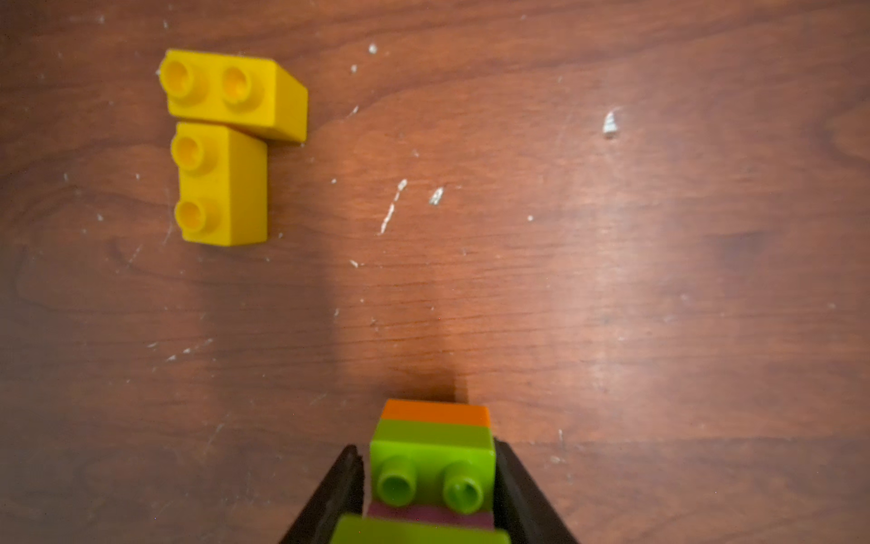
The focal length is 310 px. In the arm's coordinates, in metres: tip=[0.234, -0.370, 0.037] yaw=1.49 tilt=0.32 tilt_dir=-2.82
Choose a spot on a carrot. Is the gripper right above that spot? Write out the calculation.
Carrot: pixel (432, 463)
Spot straight below the gripper: (428, 453)
Offset right in the image ≈ 0.003 m
Offset up in the image ≈ 0.008 m (measured in the arm's xy plane; from this camera angle, the point appears below the landing spot)
Image right, in the arm's axes = (cos(yaw), sin(yaw)) = (cos(1.49), sin(1.49)) = (0.081, 0.997)
Image up, in the arm's axes = (-sin(yaw), cos(yaw)) = (-0.997, 0.081)
Move = offset right * image right + offset up * image up = 0.003 * (0.081, 0.997) + 0.008 * (-0.997, 0.081) = (-0.008, 0.004) m
New position = tip + move = (0.234, -0.370) + (-0.008, 0.004) = (0.226, -0.366) m
Distance to move = sqrt((-0.008)^2 + 0.004^2) = 0.009 m
Lined up (within 0.02 m)? 0.009 < 0.02, so yes
